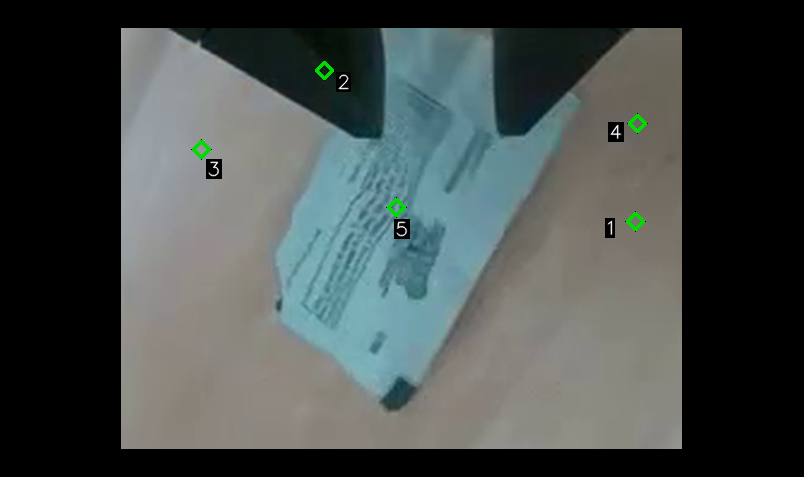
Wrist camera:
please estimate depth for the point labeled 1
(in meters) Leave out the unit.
0.107
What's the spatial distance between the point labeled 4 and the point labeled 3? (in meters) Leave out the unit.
0.083
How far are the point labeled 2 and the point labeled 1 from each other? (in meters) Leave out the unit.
0.049
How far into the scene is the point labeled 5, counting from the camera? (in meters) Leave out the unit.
0.127
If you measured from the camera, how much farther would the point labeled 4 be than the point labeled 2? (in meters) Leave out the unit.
0.021
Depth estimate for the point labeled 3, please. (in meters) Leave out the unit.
0.152
